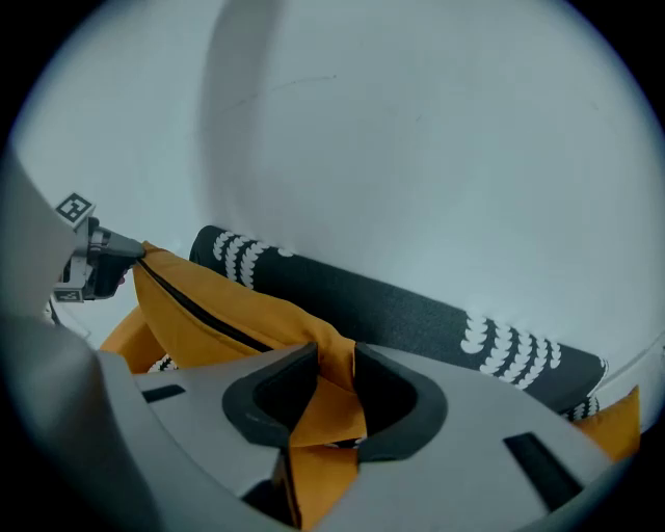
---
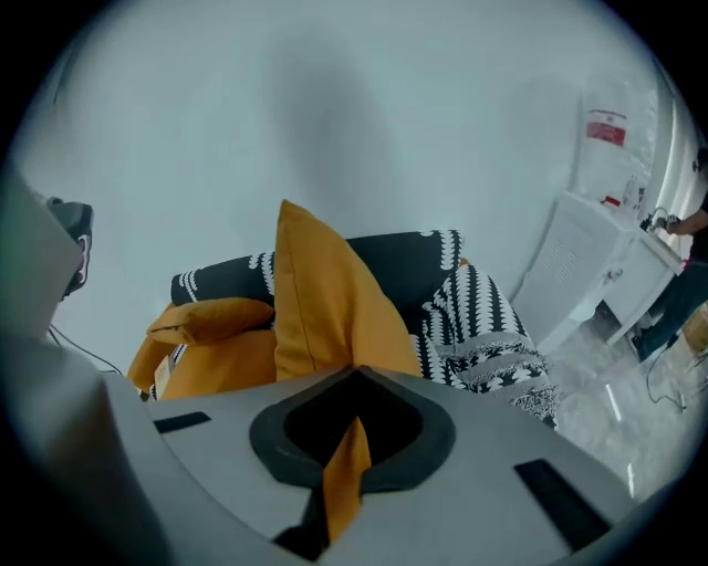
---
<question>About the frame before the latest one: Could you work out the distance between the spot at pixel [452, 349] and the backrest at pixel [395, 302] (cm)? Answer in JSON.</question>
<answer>{"answer_cm": 13.0}</answer>
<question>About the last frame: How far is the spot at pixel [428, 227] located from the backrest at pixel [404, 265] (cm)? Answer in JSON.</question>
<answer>{"answer_cm": 16.1}</answer>
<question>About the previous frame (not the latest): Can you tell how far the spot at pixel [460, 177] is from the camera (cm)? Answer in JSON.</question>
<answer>{"answer_cm": 13.8}</answer>
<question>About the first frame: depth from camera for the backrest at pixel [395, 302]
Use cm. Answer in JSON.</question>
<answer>{"answer_cm": 24.9}</answer>
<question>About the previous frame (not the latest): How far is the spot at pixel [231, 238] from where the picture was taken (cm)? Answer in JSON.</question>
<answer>{"answer_cm": 36.5}</answer>
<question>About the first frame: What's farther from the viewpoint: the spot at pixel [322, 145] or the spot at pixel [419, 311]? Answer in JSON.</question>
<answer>{"answer": "spot at pixel [419, 311]"}</answer>
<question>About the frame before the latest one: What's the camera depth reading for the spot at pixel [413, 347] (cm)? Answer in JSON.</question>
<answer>{"answer_cm": 23.4}</answer>
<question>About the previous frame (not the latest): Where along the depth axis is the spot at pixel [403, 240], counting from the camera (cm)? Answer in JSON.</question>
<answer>{"answer_cm": 21.6}</answer>
